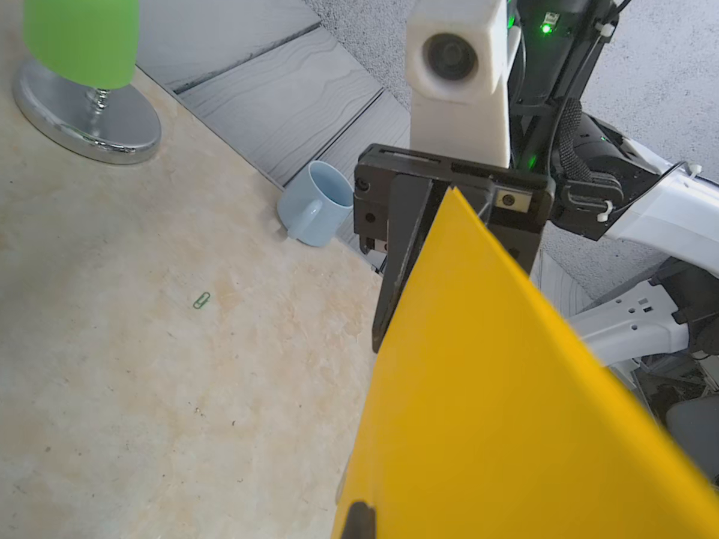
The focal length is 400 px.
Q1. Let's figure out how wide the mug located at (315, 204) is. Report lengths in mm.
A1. Around 93 mm across.

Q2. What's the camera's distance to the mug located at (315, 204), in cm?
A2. About 57.6 cm.

